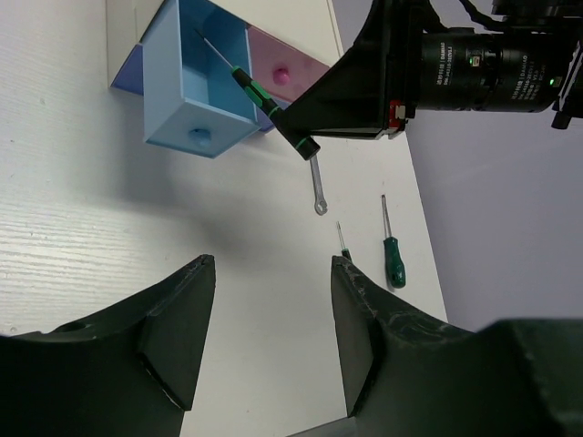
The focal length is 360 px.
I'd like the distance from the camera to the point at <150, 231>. 37.7 centimeters
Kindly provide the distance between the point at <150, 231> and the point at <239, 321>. 14.5 centimeters
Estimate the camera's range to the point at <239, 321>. 41.9 centimeters
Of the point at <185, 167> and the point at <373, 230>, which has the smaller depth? the point at <185, 167>
